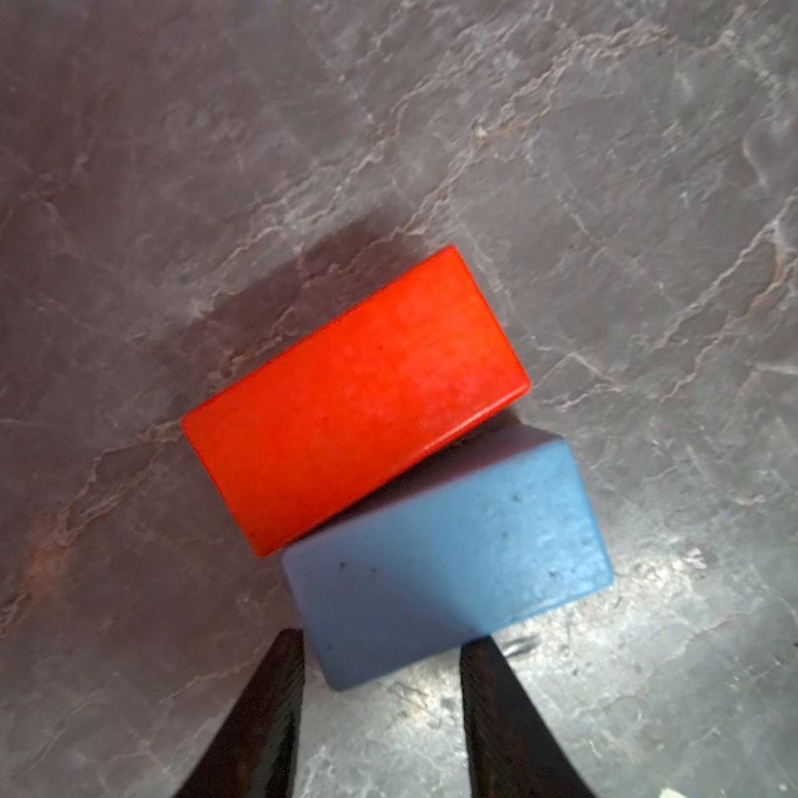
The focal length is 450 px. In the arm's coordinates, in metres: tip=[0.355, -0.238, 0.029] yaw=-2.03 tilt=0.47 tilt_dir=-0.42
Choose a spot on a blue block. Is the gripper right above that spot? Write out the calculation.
Blue block: pixel (444, 553)
Spot straight below the gripper: (383, 649)
Gap right in the picture ≈ 0.011 m
Gap up in the picture ≈ 0.023 m
Picture right, in the arm's axes = (cos(yaw), sin(yaw)) = (cos(-2.03), sin(-2.03)) = (-0.443, -0.896)
Picture up, in the arm's axes = (-sin(yaw), cos(yaw)) = (0.896, -0.443)
Move = gap right × picture right + gap up × picture up = 0.011 × (-0.443, -0.896) + 0.023 × (0.896, -0.443) = (0.016, -0.020) m
New position = tip + move = (0.355, -0.238) + (0.016, -0.020) = (0.371, -0.258) m
Distance to move = √(0.016² + (-0.020)²) = 0.026 m
Lined up (within 0.02 m)? 0.026 ≥ 0.02, so no
